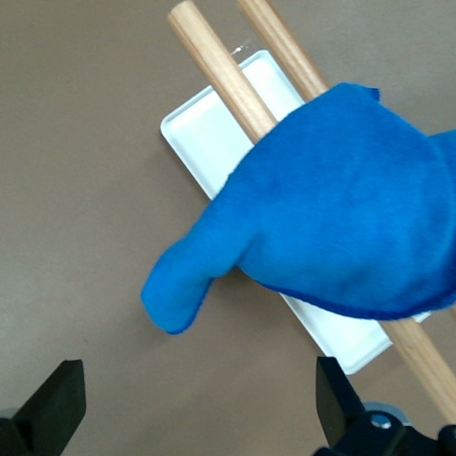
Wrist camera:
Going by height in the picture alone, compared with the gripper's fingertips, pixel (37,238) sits higher.
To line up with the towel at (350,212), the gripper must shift right.
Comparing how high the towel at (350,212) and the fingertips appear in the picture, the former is higher.
